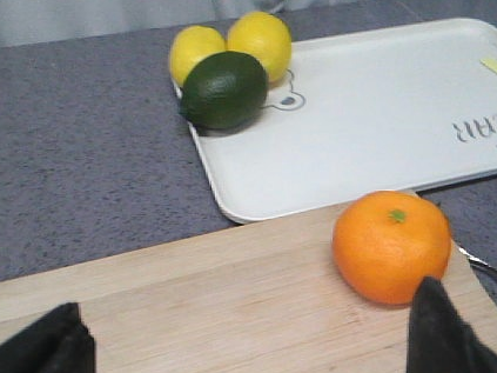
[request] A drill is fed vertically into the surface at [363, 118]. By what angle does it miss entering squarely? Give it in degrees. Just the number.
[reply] 0
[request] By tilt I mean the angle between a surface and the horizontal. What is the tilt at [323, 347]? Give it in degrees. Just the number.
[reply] 0
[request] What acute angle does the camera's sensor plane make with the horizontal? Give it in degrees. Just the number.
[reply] 50
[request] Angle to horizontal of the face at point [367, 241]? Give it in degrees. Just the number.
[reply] 38
